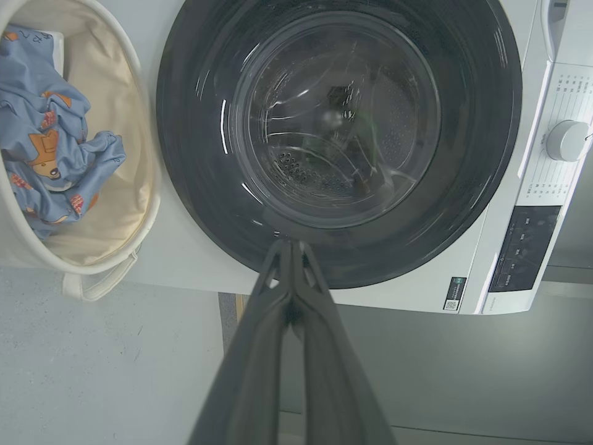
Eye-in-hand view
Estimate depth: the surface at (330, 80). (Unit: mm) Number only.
473
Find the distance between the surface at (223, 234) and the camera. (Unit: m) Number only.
0.505
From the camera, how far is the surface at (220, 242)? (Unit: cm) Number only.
50.8
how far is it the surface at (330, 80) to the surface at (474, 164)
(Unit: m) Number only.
0.246
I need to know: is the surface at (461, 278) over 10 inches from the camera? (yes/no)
yes
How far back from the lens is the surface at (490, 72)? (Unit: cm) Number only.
37.5
